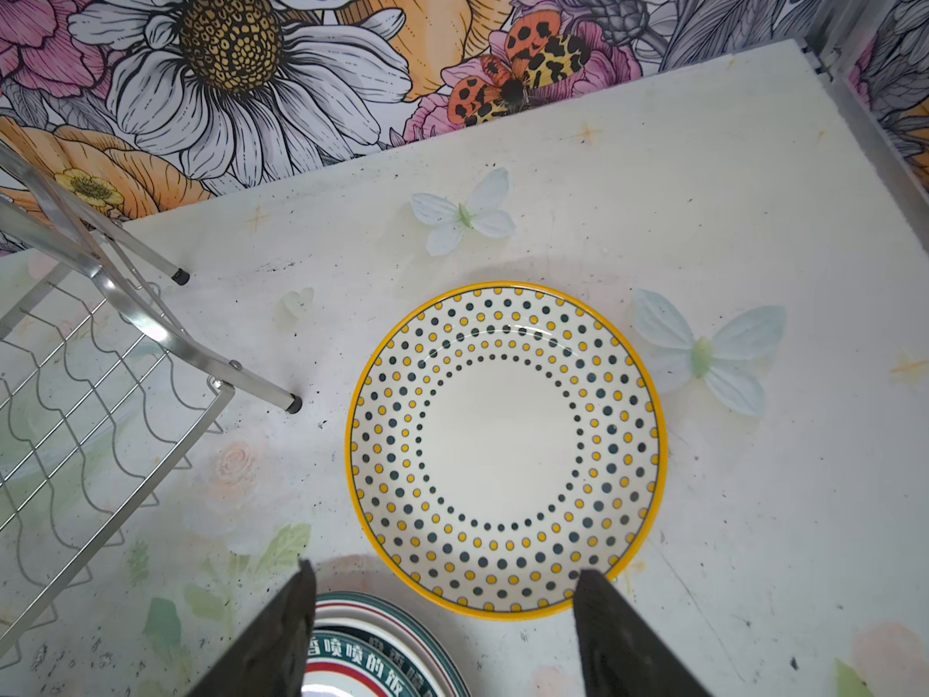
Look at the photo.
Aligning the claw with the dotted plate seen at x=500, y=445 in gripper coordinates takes 3.9 centimeters to the right and 9.2 centimeters down.
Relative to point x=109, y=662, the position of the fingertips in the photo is higher.
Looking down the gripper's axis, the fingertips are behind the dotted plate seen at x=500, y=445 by 17.2 centimeters.
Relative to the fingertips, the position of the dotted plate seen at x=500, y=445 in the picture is higher.
